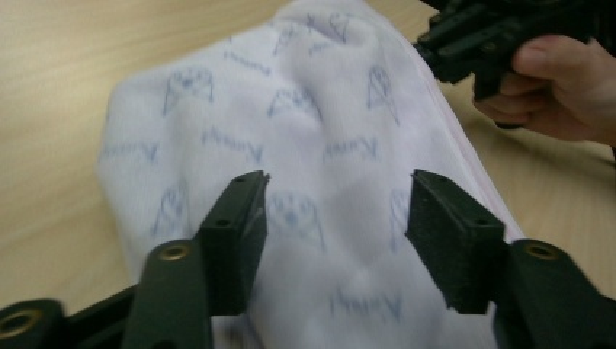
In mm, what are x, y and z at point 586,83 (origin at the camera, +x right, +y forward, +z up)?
(166, 187, 55)

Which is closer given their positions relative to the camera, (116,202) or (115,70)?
(116,202)

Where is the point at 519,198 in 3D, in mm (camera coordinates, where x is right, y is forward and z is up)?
(160, 237, -18)

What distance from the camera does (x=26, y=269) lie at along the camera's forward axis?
0.131 m

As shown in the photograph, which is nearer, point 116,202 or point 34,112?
point 116,202

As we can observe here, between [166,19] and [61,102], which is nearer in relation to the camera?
[61,102]

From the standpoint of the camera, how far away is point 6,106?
177 millimetres

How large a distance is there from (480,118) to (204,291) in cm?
30.9

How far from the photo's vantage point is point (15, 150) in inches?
6.39

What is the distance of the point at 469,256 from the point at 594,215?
0.837 ft

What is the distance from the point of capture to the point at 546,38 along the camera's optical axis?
0.176m

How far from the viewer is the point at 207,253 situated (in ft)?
0.229

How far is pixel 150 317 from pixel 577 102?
0.851ft

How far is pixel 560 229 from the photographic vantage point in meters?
0.225

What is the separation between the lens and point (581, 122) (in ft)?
0.725

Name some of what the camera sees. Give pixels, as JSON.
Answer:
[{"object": "cloth", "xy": [305, 146]}]

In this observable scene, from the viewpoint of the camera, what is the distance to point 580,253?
0.702ft
